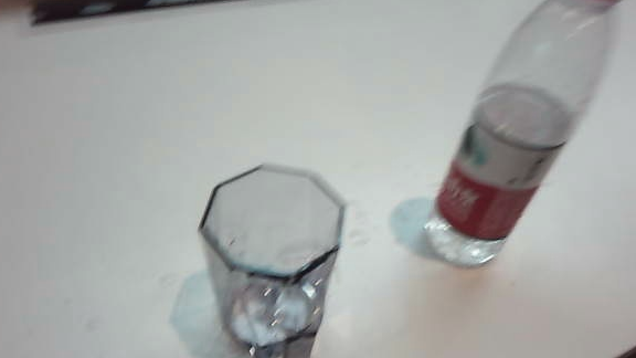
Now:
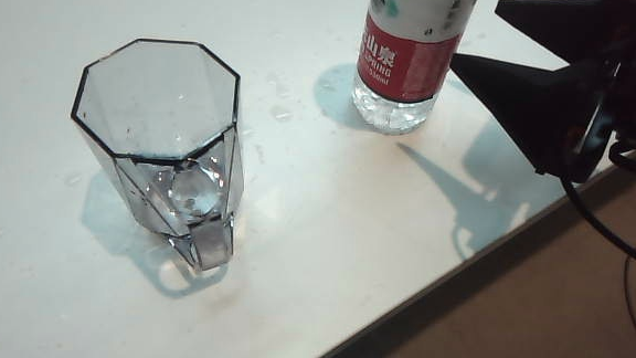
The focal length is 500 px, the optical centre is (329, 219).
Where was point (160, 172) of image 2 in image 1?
[265, 287]
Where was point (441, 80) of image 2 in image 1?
[516, 223]
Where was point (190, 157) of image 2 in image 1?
[294, 276]
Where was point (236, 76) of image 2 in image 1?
[340, 208]
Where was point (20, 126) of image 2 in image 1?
[126, 227]
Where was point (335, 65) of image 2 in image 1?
[411, 199]
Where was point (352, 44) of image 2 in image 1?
[428, 181]
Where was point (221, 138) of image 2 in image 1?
[323, 262]
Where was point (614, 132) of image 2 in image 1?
out of view
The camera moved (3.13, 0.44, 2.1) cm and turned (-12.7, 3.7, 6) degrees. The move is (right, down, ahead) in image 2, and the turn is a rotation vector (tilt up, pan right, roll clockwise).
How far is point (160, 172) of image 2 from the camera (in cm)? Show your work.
Match in image 1: (265, 287)
Lens distortion: small
Corrected for the turn = (265, 287) rotated by (12.7, -3.7, -6) degrees = (234, 184)
Shift in x = 234 - 160 = 74 px
Pixels from centre = 234 - 329 = -95 px
Depth = (focal length * move right - pixels from centre * move ahead) / shift = (500 * 3.13 - (-95) * 2.1) / 74 = (1565 - (-199.5)) / 74 = 1764.5 / 74 = 23.8 cm
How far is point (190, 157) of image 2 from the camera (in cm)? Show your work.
Match in image 1: (294, 276)
Lens distortion: small
Corrected for the turn = (294, 276) rotated by (12.7, -3.7, -6) degrees = (262, 170)
Shift in x = 262 - 190 = 72 px
Pixels from centre = 262 - 329 = -67 px
Depth = (focal length * move right - pixels from centre * move ahead) / shift = (500 * 3.13 - (-67) * 2.1) / 72 = (1565 - (-140.7)) / 72 = 1705.7 / 72 = 23.7 cm
